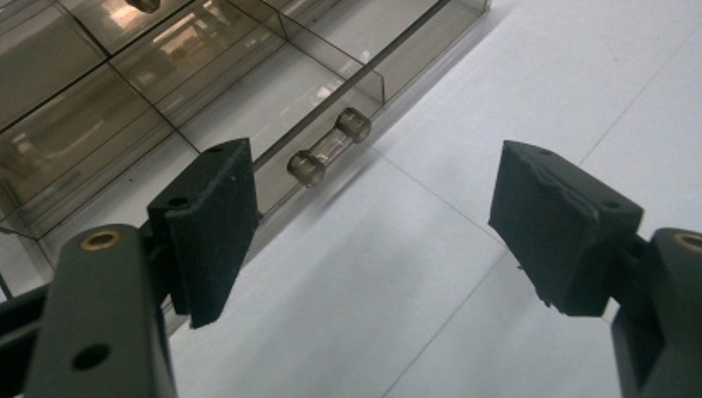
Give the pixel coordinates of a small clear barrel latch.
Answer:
[330,147]

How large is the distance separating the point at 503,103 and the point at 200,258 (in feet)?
0.432

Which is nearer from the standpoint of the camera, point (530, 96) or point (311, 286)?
point (311, 286)

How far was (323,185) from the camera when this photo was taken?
0.478 feet

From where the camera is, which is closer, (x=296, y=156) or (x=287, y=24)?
(x=296, y=156)

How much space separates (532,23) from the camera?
0.169m

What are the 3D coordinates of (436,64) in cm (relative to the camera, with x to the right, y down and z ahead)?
(3.8, -6.0, 16.5)

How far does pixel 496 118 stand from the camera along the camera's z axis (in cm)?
14.8

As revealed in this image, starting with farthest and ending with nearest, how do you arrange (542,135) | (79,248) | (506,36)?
(506,36), (542,135), (79,248)

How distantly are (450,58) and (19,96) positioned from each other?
0.726ft

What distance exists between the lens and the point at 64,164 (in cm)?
16.5

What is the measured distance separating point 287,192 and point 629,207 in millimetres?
110

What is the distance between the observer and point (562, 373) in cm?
10.6

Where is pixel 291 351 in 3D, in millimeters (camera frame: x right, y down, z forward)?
(-19, 49, 119)

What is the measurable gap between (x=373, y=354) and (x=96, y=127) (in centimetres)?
16.4

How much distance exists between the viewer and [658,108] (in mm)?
141

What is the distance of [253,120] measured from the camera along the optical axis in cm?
16.6

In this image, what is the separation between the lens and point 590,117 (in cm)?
14.3
